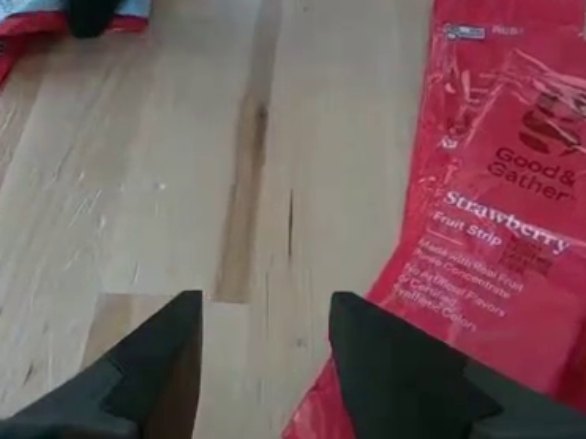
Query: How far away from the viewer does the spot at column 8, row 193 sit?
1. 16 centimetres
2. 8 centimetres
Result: 1.
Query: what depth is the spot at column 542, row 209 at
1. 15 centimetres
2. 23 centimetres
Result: 1.
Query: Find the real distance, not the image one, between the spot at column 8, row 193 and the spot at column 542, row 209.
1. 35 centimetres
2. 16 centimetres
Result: 2.
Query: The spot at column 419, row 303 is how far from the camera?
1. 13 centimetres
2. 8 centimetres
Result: 1.
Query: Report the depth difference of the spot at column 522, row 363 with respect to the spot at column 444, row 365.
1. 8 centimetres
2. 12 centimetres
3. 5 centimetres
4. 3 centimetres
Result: 3.
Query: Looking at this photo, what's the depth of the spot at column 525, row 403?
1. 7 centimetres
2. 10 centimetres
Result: 1.
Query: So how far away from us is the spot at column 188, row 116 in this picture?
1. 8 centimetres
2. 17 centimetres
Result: 2.
